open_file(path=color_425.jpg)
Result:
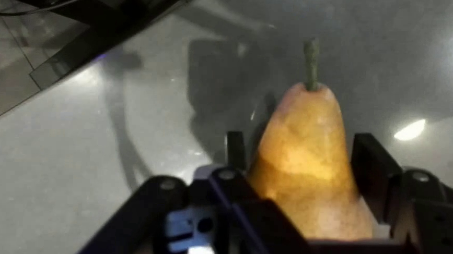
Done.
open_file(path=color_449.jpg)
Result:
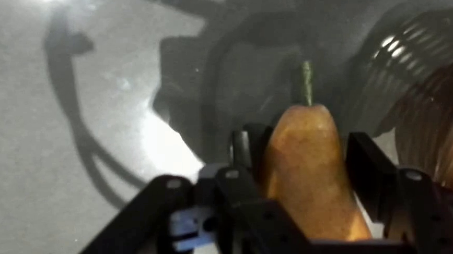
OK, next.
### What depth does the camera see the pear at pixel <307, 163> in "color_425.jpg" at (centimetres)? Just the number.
13.2

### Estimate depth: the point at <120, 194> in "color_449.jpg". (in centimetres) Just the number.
18.9

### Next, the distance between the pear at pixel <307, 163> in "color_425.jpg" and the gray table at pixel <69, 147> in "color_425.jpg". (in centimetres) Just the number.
13.5

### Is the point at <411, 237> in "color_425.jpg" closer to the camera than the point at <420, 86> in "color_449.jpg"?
yes

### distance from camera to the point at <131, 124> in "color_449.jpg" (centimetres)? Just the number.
17.8

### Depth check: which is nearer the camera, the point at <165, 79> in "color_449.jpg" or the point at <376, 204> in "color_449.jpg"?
point at <376, 204> in "color_449.jpg"

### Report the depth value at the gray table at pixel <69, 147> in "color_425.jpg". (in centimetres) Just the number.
20.8

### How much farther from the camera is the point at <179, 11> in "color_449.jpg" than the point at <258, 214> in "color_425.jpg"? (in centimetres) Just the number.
6.6

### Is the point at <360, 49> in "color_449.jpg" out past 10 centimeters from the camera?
yes

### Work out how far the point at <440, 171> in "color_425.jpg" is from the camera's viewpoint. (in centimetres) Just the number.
20.3

